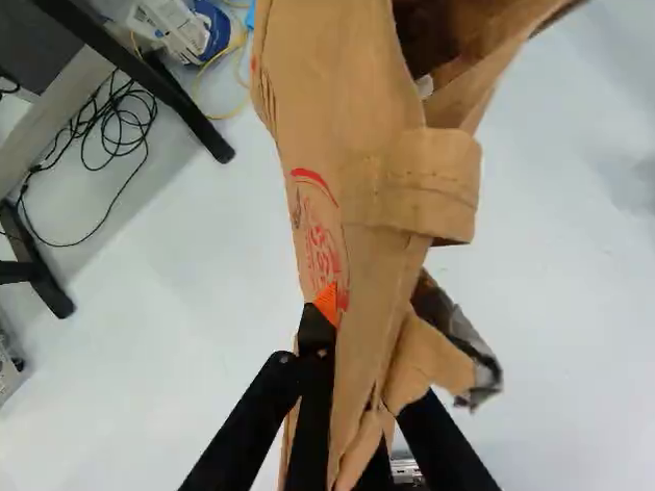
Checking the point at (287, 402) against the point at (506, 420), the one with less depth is the point at (287, 402).
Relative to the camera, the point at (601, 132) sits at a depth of 29.5 inches.
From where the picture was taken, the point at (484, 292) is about 30.5 inches away.
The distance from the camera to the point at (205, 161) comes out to 37.2 inches.
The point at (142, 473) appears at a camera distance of 35.5 inches.
